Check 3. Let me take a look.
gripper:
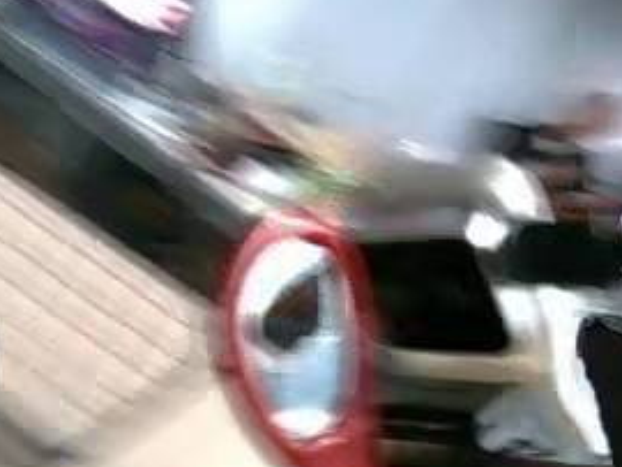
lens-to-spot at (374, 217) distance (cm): 21.8
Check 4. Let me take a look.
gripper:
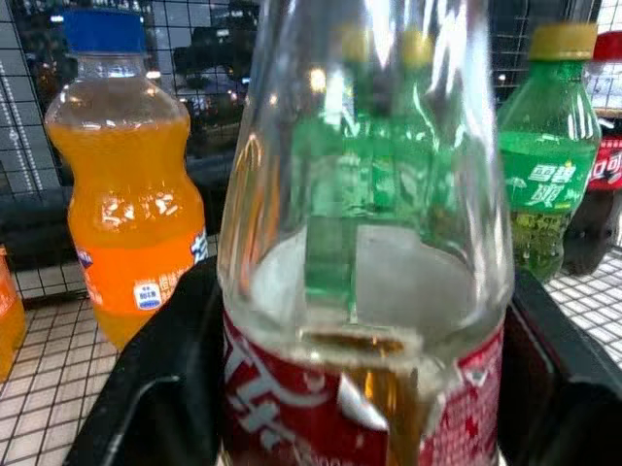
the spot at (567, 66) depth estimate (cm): 20.9
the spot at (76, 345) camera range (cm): 21.6
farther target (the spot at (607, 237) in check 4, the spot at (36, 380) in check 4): spot at (607, 237) in check 4
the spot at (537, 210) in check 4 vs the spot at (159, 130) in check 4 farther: spot at (537, 210) in check 4
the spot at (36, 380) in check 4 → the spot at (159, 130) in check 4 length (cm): 14.6
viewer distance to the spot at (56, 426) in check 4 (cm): 17.3
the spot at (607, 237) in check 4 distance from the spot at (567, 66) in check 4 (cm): 14.0
